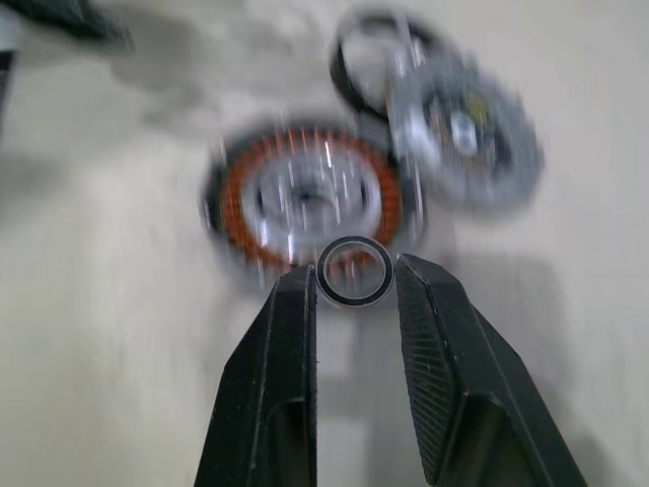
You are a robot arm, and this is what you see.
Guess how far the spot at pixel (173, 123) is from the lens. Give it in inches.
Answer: 9 inches.
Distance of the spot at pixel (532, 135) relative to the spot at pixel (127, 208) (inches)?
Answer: 8 inches.
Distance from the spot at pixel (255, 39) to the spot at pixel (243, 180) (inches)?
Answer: 5 inches.
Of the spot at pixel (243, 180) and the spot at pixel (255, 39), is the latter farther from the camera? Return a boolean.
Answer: True
